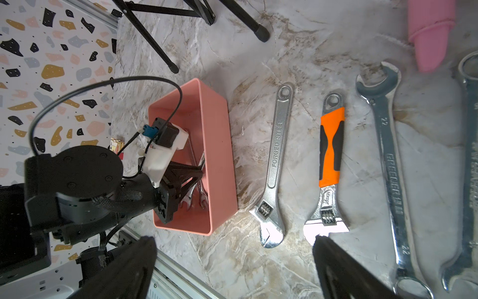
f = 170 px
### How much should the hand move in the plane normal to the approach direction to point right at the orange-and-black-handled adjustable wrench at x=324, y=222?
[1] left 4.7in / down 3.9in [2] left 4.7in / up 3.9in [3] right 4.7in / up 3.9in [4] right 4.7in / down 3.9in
4

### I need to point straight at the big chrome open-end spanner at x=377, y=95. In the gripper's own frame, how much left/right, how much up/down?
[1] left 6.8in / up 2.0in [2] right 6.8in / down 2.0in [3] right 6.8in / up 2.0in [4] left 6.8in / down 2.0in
3

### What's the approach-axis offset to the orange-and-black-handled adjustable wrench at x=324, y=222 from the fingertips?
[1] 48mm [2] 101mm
2

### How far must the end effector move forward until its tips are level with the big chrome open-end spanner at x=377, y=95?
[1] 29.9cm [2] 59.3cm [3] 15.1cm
3

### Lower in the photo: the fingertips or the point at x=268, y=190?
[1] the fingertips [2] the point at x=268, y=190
1

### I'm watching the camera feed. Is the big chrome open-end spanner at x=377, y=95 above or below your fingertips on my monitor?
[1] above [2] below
1

